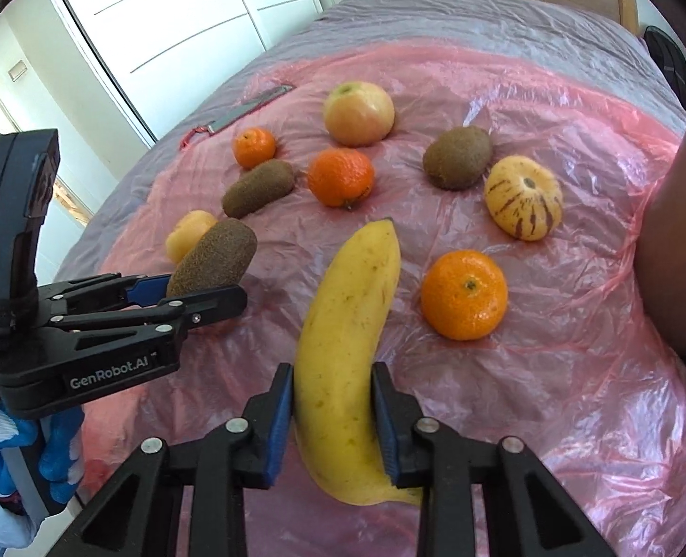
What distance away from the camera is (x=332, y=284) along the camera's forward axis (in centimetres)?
11.1

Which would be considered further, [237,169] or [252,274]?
[237,169]

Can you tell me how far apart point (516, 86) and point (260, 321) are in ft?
1.074

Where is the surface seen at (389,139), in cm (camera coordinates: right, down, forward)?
(4.3, -12.8, 24.4)

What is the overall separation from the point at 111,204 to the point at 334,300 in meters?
0.517

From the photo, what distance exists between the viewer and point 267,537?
0.287 ft

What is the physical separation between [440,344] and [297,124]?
0.907ft

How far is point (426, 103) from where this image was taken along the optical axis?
0.240 metres

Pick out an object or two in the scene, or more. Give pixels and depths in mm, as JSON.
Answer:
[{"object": "yellow banana", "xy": [344, 356], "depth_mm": 93}, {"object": "kiwi", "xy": [215, 258], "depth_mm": 153}]

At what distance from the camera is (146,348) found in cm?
8.4

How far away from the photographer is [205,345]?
157 mm

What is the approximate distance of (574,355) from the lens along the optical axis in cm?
10.4

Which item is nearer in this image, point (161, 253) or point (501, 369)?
point (501, 369)

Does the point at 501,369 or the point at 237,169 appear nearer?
the point at 501,369

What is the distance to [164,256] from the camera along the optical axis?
23.2 cm

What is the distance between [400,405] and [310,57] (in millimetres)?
658

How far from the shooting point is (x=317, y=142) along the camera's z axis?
0.878 feet

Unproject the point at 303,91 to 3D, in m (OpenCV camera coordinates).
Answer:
(-0.051, -0.259, 0.338)
